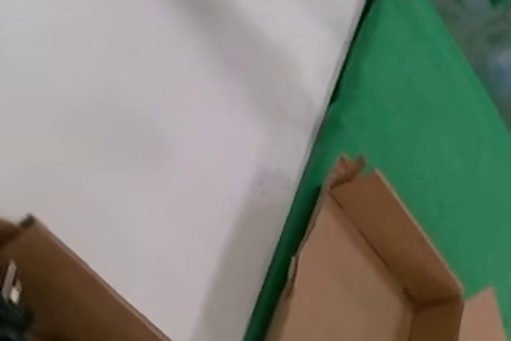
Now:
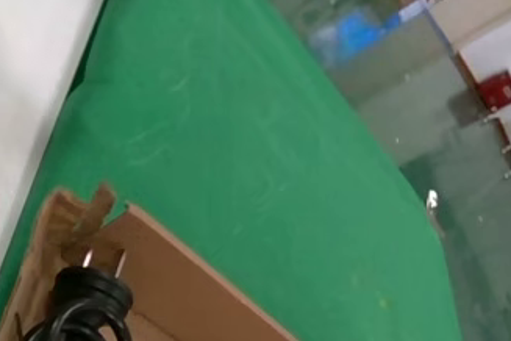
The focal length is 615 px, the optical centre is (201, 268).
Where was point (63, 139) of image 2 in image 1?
[328, 130]
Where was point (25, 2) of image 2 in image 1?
[312, 46]
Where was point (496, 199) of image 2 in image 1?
out of view
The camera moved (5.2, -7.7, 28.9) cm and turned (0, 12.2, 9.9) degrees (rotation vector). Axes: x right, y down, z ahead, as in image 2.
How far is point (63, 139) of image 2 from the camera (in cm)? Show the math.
In image 1: (328, 130)
Lens distortion: small
Corrected for the turn = (328, 130) rotated by (0, -12.2, -9.9) degrees = (171, 124)
Disparity in x = 171 - 63 = 108 px
Pixels from centre = 171 - 201 = -30 px
Depth = (focal length * move right - pixels from centre * move ahead) / disparity = (615 * 5.2 - (-30) * 28.9) / 108 = (3198 - (-867)) / 108 = 4065 / 108 = 37.6 cm
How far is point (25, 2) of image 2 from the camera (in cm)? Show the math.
In image 1: (312, 46)
Lens distortion: small
Corrected for the turn = (312, 46) rotated by (0, -12.2, -9.9) degrees = (141, 44)
Disparity in x = 141 - 25 = 116 px
Pixels from centre = 141 - 201 = -60 px
Depth = (focal length * move right - pixels from centre * move ahead) / disparity = (615 * 5.2 - (-60) * 28.9) / 116 = (3198 - (-1734)) / 116 = 4932 / 116 = 42.5 cm
